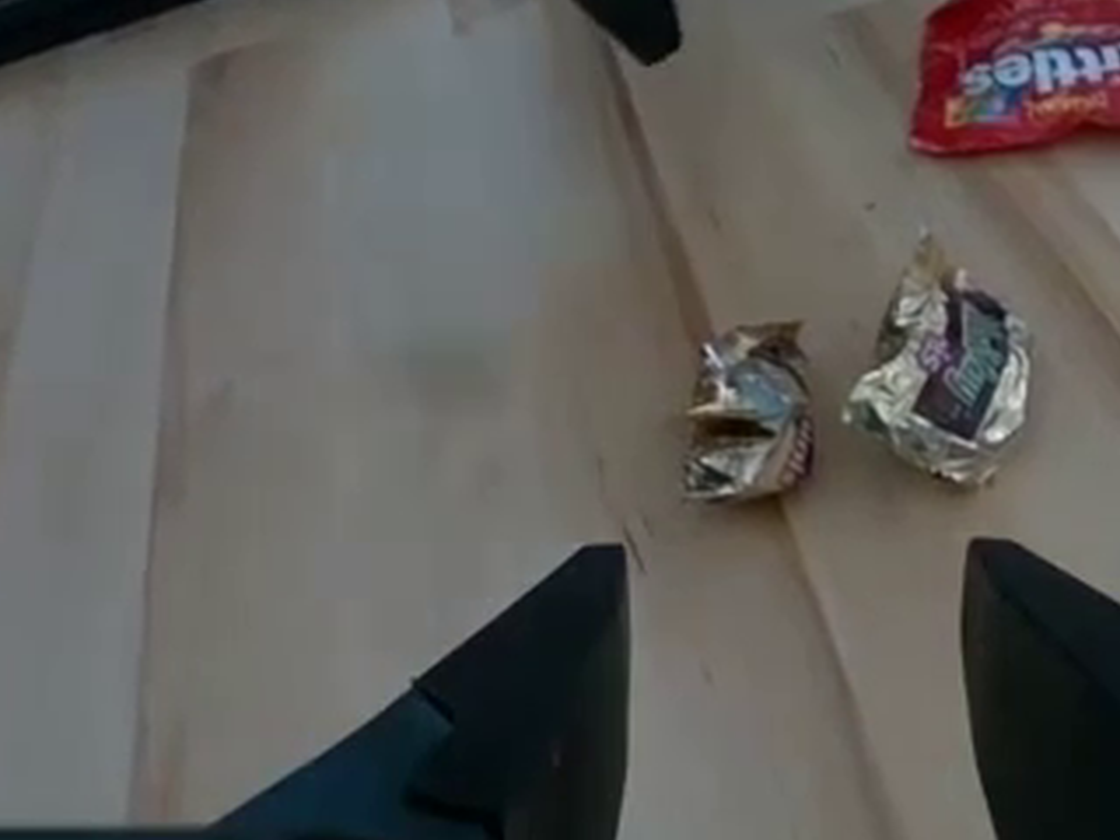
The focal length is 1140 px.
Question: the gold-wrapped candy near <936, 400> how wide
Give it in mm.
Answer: 30

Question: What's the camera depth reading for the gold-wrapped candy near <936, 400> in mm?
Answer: 218

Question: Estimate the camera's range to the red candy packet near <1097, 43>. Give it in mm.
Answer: 282

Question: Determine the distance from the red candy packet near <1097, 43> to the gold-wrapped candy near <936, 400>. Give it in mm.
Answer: 123

